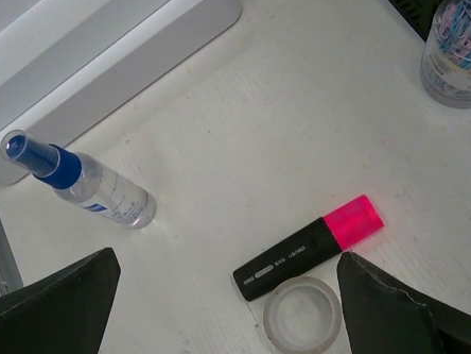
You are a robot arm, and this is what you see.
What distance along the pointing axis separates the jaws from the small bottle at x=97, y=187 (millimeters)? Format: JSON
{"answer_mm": 92}
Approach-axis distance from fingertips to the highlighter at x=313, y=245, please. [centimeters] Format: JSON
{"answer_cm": 7.7}
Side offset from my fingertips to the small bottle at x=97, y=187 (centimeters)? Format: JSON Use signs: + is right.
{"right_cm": -8.5}
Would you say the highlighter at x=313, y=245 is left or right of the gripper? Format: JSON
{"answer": "right"}
